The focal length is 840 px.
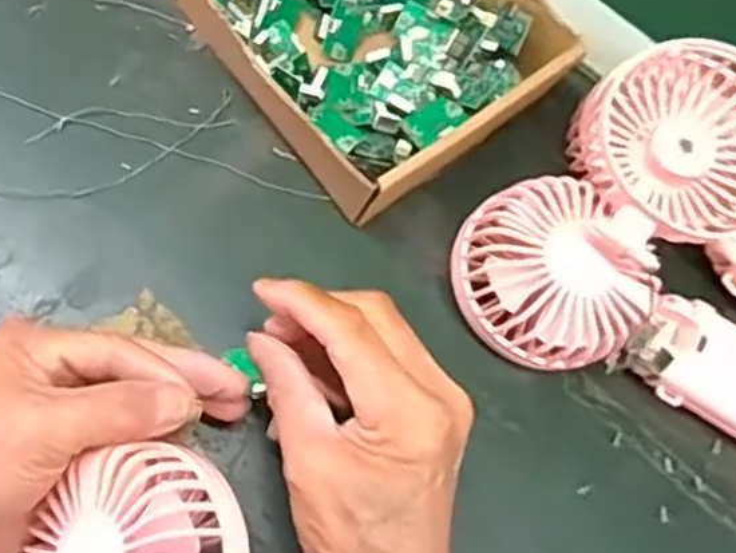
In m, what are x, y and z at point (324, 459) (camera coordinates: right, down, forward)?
(-0.019, 0.068, 0.325)

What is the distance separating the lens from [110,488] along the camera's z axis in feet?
1.01

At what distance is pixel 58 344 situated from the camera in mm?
326

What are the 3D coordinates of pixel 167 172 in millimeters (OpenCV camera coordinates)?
(-104, -55, 420)

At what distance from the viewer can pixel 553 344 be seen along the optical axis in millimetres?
402

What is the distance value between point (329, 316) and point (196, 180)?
0.14 metres

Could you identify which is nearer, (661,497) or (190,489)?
(190,489)

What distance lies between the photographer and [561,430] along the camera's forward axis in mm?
437

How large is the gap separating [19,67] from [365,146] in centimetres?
18.8

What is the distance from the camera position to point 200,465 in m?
0.33

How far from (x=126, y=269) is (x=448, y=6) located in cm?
21.8

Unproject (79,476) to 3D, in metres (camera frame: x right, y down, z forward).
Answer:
(-0.112, 0.077, 0.315)

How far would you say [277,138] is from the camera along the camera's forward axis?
1.435 feet

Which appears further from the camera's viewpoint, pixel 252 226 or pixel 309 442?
pixel 252 226

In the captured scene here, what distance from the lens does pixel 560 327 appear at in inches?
15.78

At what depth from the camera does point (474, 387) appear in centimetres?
44.2

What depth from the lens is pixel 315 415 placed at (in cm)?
33.0

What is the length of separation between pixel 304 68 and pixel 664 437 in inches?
9.78

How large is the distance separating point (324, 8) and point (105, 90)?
0.13 m

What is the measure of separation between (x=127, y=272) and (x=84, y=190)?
4.7cm
